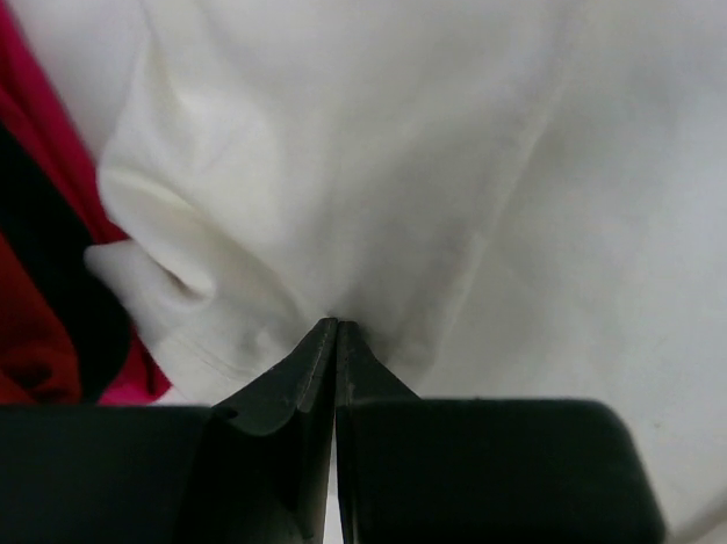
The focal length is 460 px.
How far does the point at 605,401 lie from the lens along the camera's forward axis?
0.142 m

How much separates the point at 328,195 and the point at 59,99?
0.301ft

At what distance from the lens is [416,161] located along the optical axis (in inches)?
4.94

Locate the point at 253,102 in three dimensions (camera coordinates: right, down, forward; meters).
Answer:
(-0.031, -0.048, 0.129)

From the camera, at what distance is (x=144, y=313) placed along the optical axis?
0.447 ft

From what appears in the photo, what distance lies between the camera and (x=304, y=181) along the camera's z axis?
13.3 cm

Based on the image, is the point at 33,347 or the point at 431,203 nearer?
the point at 33,347

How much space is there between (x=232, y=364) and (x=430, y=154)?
0.090m

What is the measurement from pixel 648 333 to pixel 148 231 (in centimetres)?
14.9

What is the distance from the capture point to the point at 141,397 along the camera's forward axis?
0.482 ft

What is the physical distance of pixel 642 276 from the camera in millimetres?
125

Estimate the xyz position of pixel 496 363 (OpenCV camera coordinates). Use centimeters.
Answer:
(4.3, 2.9, 14.6)

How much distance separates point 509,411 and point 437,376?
11.9 centimetres

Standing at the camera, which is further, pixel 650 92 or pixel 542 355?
pixel 542 355

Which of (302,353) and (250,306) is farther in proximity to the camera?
(250,306)

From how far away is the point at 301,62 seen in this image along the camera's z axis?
122 millimetres

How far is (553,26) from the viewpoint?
107 mm

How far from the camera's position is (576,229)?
124 millimetres

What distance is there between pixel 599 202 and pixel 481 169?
0.105 ft

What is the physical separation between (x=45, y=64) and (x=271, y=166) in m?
0.078

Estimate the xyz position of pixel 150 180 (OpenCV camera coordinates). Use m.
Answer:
(-0.064, -0.028, 0.135)
